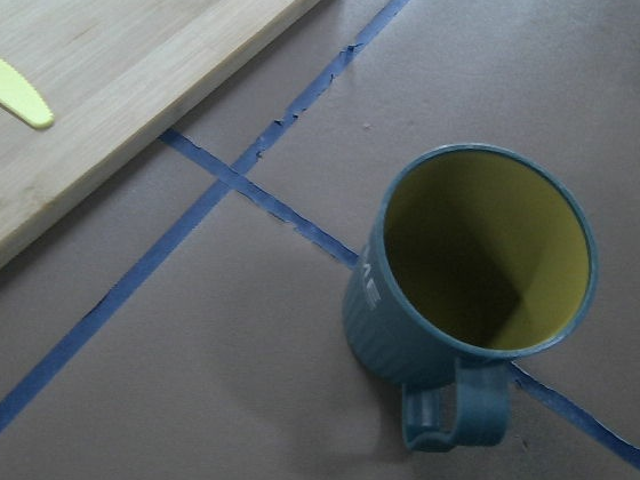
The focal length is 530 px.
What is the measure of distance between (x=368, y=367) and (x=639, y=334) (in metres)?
0.154

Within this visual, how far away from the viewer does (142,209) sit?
283 millimetres

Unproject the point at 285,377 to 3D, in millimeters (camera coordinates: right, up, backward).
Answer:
(-17, -66, -255)

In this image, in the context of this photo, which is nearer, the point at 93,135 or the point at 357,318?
the point at 357,318

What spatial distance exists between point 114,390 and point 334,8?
0.914 ft

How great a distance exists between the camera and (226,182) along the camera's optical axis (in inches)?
11.66

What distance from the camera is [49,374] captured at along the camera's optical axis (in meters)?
0.243

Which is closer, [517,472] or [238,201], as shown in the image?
[517,472]

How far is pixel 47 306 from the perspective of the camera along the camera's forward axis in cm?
25.5

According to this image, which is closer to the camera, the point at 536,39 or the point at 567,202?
the point at 567,202

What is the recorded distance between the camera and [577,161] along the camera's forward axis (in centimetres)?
33.3

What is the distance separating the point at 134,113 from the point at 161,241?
7.3 centimetres

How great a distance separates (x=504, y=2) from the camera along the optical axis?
390 millimetres

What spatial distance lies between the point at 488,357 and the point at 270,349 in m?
0.119

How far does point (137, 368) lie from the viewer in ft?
0.815

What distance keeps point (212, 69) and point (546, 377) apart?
0.818 feet

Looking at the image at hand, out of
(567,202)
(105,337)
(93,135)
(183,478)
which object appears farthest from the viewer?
(93,135)

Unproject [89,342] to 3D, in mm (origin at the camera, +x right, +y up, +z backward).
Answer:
(-108, -48, -251)

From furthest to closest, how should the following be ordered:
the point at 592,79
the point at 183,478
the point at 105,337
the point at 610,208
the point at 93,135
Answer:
the point at 592,79
the point at 610,208
the point at 93,135
the point at 105,337
the point at 183,478

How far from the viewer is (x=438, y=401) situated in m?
0.241

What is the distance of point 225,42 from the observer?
31.9 centimetres

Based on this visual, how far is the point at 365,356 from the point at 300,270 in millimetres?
59

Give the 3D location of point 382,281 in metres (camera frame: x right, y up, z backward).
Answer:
(0.022, -0.014, -0.183)
